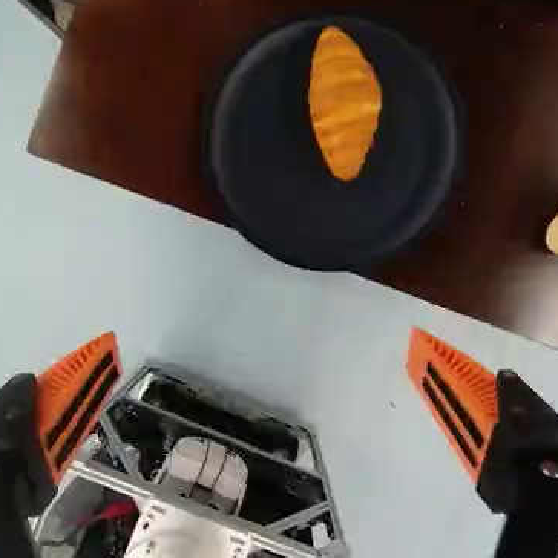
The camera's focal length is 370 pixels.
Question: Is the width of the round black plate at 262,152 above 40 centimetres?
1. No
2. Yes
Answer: 1. No

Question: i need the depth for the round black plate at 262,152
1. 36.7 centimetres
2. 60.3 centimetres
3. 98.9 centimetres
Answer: 1. 36.7 centimetres

